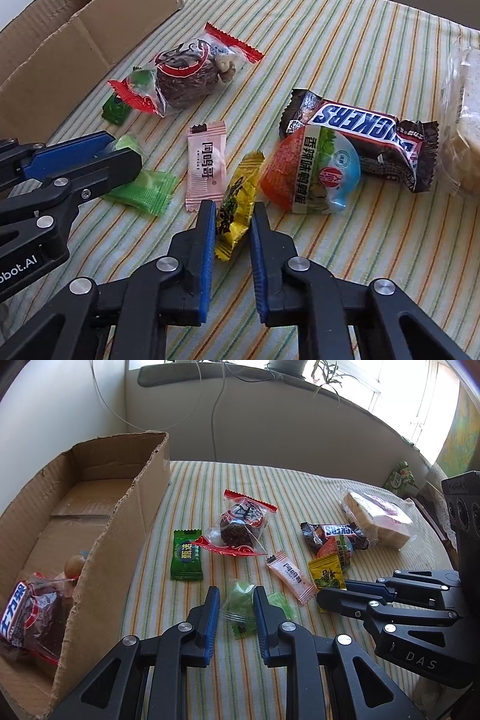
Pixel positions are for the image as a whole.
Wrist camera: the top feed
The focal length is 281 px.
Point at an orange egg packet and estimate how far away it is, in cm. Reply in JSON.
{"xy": [311, 170], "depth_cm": 11.4}
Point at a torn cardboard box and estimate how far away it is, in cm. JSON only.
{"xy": [81, 56], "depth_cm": 18.0}
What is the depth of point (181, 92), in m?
0.15
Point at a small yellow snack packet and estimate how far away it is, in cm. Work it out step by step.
Location: (238, 189)
Edge pixels: (223, 261), (248, 153)
Span in pixels = √((248 - 223)² + (261 - 153)²) = 111 px
True span ≈ 4.7 cm
Depth = focal length · true span / span in pixels = 281 · 4.7 / 111 = 11.9 cm
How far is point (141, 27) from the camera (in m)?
0.22
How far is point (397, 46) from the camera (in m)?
0.16
